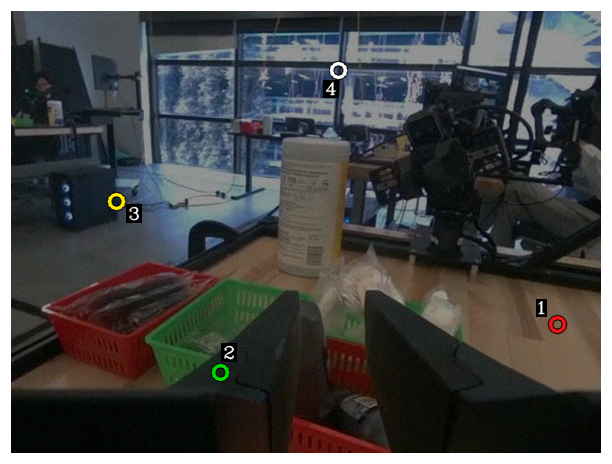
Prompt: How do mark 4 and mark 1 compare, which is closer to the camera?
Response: It looks like mark 1 is nearer.

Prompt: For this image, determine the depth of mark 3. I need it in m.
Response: I'd estimate 3.8 m.

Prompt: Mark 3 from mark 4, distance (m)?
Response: roughly 2.9 m

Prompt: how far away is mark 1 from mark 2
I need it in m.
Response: I'd say 0.6 m.

